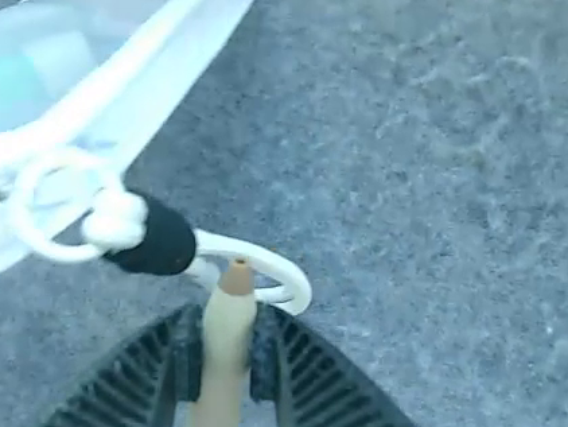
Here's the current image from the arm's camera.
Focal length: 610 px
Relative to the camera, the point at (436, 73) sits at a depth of 25 cm.
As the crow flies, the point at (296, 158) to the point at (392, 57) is 6 cm.
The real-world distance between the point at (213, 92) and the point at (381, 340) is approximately 13 cm.
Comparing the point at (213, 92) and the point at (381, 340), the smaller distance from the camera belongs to the point at (381, 340).
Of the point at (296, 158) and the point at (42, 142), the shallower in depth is the point at (42, 142).
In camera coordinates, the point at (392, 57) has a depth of 25 cm.
